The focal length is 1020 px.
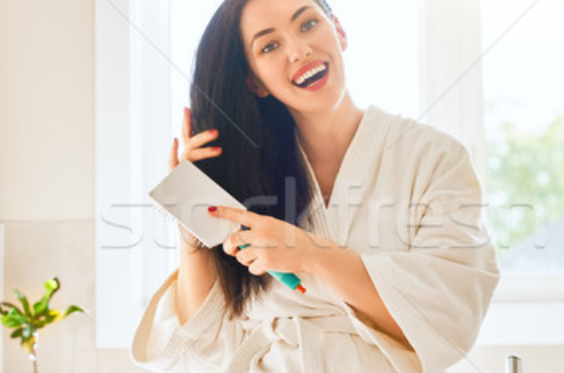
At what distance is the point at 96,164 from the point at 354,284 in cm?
103

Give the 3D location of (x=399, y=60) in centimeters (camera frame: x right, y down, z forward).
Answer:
(27, -28, 229)

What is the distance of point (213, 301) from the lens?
60.8 inches

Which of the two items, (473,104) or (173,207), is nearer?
(173,207)

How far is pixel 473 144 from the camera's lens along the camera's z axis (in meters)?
2.24

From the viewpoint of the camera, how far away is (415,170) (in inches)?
58.1

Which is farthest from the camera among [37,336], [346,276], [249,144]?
[37,336]

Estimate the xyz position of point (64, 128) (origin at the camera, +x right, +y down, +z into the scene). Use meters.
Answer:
(-0.48, -0.13, 2.27)

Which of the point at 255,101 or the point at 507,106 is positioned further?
the point at 507,106

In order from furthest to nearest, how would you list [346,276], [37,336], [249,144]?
[37,336], [249,144], [346,276]

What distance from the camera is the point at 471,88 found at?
2.25m

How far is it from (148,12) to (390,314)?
1.24m

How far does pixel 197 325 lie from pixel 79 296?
2.52 feet

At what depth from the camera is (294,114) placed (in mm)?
1609

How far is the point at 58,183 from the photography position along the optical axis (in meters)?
2.26

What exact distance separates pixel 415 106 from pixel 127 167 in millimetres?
649

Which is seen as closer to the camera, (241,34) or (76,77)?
(241,34)

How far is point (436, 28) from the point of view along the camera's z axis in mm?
2255

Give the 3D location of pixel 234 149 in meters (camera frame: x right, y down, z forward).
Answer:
(-0.07, -0.06, 1.59)

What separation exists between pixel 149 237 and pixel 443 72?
74 centimetres

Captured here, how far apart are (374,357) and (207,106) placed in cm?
47

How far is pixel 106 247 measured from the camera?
2217mm

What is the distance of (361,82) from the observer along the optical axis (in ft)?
7.56
